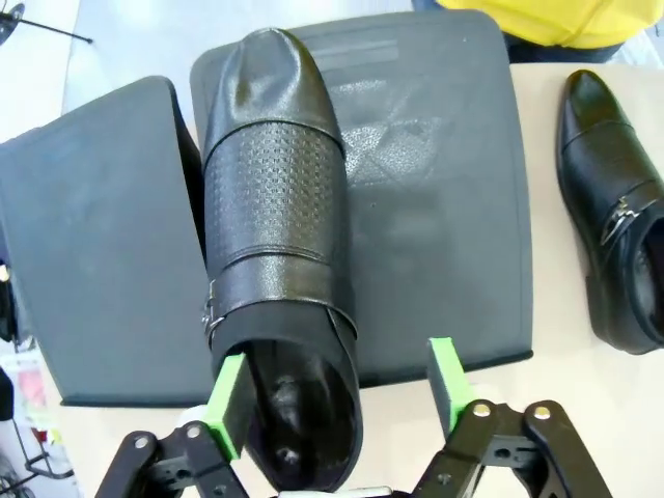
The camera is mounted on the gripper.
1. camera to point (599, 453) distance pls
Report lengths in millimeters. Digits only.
297
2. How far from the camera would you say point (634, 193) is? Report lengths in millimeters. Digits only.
231
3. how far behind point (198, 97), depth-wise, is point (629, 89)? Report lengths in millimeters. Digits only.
77
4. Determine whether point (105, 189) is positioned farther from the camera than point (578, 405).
No
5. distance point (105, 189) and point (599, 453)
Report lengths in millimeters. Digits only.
531
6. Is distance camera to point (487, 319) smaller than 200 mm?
No
